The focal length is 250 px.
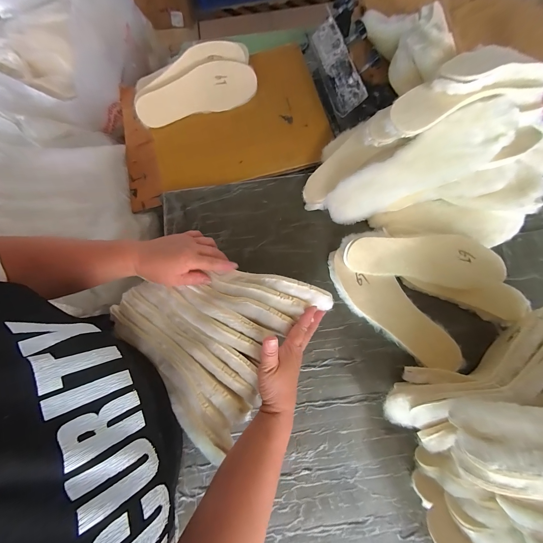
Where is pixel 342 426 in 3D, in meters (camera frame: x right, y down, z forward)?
(0.123, 0.271, 0.430)

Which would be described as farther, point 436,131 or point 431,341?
point 431,341

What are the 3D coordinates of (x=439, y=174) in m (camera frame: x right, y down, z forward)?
(0.257, -0.149, 0.378)

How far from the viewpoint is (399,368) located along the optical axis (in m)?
0.445

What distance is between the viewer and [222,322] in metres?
0.376

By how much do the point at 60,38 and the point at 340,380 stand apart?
0.929 meters

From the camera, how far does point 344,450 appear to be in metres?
0.422

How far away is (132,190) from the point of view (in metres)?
0.566

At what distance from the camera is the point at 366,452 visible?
42.1 cm

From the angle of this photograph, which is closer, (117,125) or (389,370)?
(389,370)

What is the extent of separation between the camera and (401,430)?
0.426 m

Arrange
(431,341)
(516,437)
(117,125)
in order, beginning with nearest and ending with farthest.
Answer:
(516,437), (431,341), (117,125)

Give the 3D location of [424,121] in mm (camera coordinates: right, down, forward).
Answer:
(223, -218, 360)

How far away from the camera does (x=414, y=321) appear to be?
0.444 metres

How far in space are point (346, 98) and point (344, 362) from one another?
529 mm

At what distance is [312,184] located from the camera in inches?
19.63

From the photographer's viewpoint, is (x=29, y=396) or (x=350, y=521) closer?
(x=29, y=396)

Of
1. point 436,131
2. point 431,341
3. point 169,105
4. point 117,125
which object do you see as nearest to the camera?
point 436,131

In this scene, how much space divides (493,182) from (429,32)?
262 millimetres

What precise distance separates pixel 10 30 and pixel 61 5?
11.7cm

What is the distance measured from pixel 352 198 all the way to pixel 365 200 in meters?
0.022

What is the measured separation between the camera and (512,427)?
23.7 cm

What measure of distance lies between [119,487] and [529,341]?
0.470m
